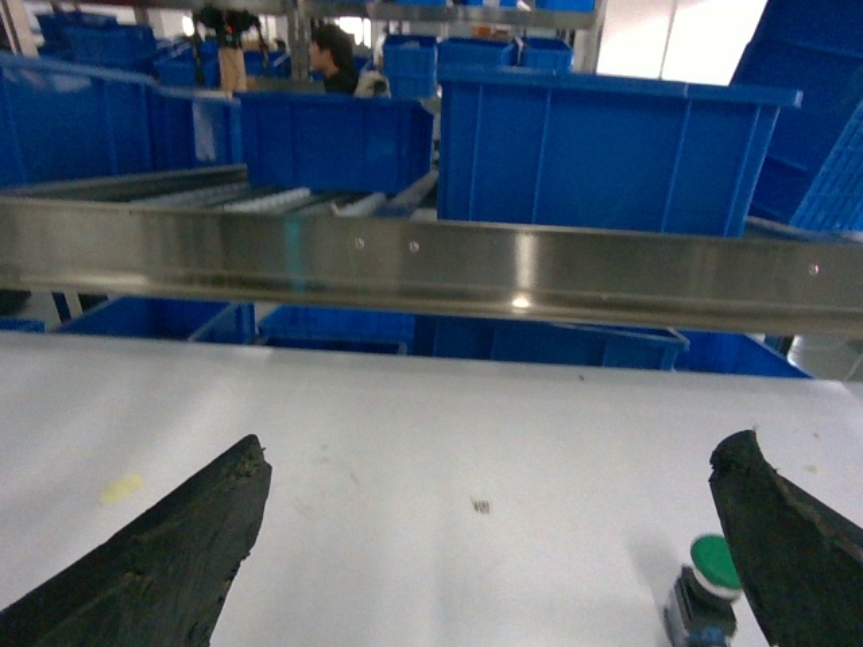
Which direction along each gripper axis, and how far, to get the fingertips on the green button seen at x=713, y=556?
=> right 15.2 centimeters, down 19.9 centimeters, forward 13.0 centimeters
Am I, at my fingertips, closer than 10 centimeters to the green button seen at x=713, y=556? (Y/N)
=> N
